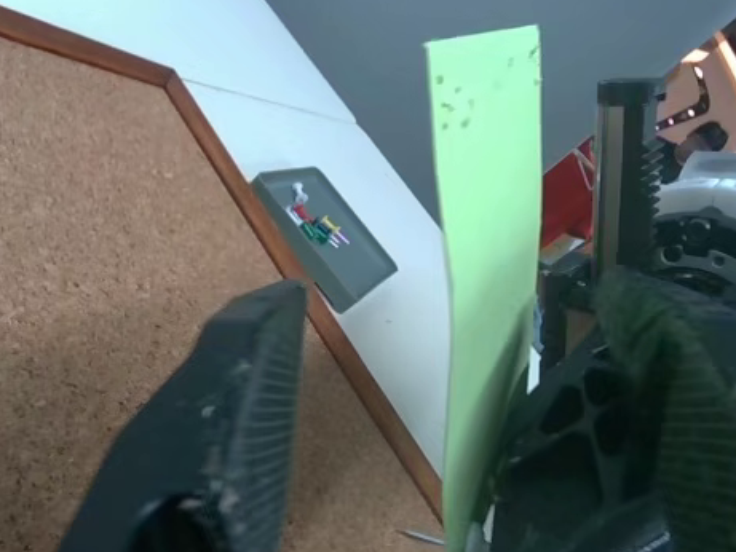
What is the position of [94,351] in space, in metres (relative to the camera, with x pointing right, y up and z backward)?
(-0.077, -0.021, -0.183)

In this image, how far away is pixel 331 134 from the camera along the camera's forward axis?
56.7 cm

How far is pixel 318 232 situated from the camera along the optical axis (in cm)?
38.6

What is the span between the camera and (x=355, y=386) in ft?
0.93

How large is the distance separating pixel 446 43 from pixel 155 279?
17.6 centimetres

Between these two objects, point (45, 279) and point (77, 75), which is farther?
point (77, 75)

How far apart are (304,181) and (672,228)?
305mm

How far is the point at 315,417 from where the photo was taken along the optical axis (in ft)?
0.81

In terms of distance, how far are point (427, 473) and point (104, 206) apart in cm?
17.3

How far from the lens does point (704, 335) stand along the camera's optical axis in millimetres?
75

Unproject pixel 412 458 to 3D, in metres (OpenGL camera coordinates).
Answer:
(0.020, -0.080, -0.280)

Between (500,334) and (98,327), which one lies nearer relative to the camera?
(500,334)

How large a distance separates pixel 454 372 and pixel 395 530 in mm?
183

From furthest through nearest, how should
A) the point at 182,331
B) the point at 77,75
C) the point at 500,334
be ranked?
the point at 77,75, the point at 182,331, the point at 500,334

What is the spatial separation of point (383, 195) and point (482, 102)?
50.6 centimetres

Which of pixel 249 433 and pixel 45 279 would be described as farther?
pixel 45 279

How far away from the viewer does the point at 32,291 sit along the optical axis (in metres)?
0.18

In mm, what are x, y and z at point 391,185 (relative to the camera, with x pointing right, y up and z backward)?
(24, 90, -624)

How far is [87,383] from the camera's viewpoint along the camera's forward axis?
174mm

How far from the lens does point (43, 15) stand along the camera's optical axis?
32.2 cm

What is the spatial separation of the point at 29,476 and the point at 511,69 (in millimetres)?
136

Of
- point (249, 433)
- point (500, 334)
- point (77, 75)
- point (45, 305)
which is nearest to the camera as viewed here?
point (249, 433)

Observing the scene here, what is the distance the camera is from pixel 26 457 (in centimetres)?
15.0
